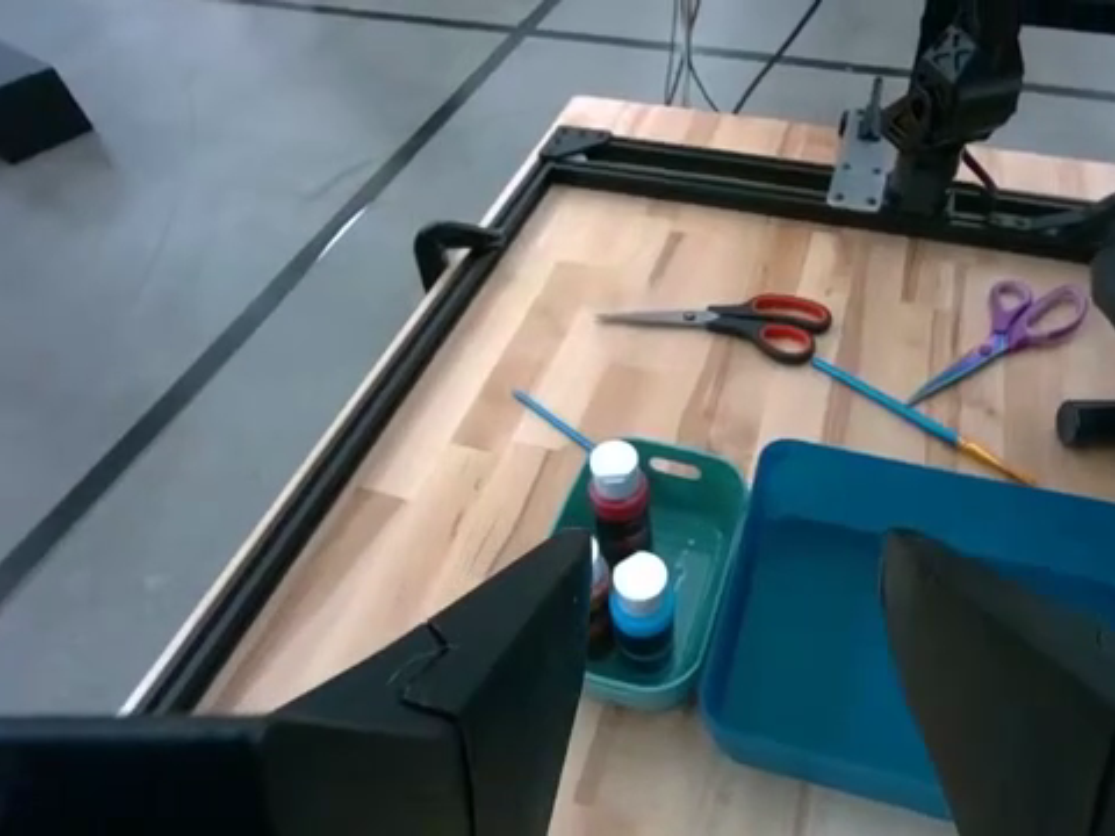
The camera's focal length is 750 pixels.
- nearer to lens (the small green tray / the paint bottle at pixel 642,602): paint bottle
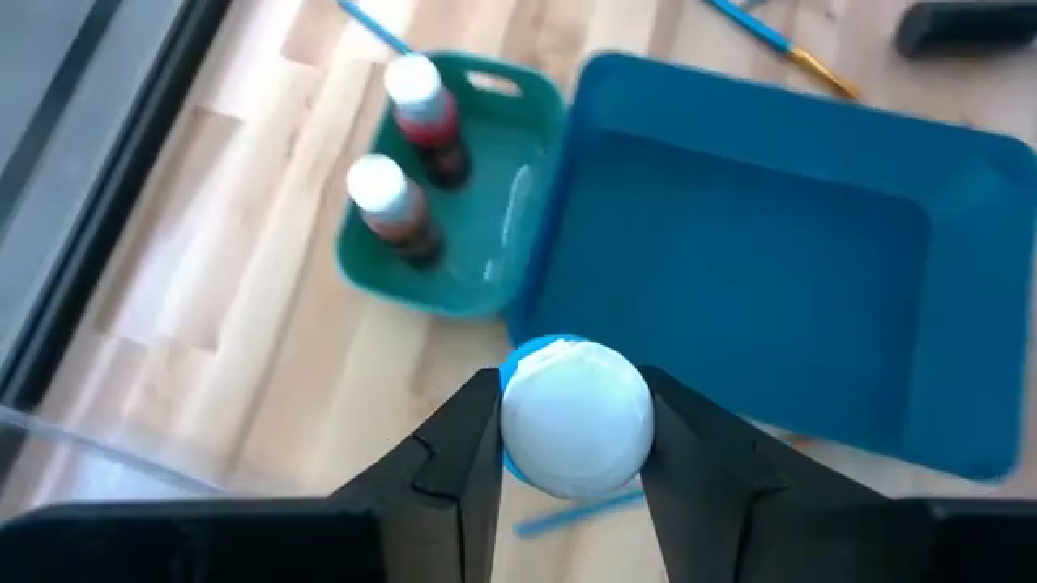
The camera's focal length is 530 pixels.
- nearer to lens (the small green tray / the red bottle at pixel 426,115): red bottle
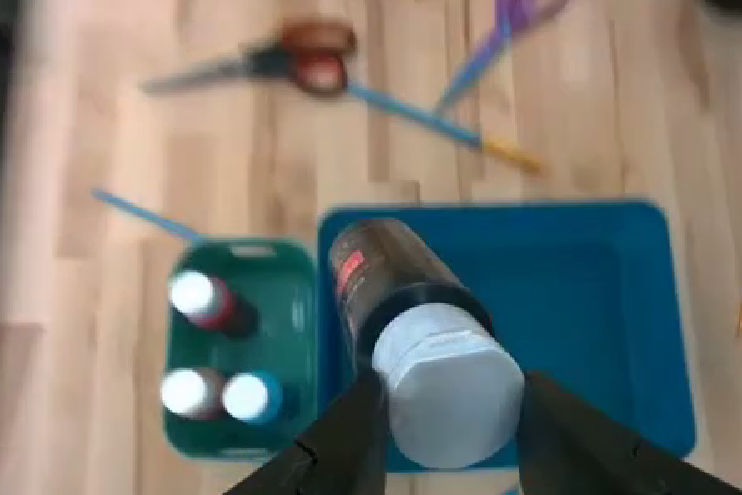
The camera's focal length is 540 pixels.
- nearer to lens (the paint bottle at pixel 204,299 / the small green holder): paint bottle
